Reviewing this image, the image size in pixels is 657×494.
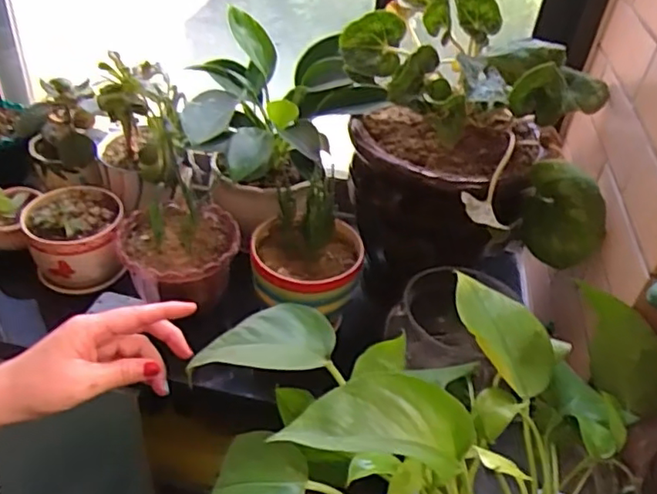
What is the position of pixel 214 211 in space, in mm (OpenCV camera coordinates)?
(-148, -46, 776)

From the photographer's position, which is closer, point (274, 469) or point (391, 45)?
point (274, 469)

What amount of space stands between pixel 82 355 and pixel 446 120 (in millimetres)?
393

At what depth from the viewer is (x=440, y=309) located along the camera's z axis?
0.744m

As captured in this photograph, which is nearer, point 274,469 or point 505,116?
point 274,469

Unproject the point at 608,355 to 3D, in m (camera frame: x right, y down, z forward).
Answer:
(0.260, 0.101, 0.555)

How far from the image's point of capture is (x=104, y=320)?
1.495 ft

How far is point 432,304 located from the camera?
74.6cm

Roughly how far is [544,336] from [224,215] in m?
0.438

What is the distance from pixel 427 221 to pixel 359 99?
193 mm

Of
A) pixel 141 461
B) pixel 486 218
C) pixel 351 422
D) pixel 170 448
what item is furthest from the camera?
pixel 141 461

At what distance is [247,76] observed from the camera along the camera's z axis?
2.564 ft

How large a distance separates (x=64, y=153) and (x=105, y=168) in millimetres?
76

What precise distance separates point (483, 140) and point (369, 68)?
16.7 centimetres

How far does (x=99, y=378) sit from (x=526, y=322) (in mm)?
338

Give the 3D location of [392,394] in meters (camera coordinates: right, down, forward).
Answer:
(0.039, 0.089, 0.360)

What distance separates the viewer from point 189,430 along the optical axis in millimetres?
963

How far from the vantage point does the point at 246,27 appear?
0.750 m

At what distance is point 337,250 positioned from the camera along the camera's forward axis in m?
0.742

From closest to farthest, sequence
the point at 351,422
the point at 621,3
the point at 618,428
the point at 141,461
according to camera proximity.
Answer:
the point at 351,422 → the point at 618,428 → the point at 621,3 → the point at 141,461

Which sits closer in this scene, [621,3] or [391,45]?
[391,45]

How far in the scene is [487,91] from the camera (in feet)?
1.843

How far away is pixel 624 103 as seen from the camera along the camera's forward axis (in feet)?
2.082
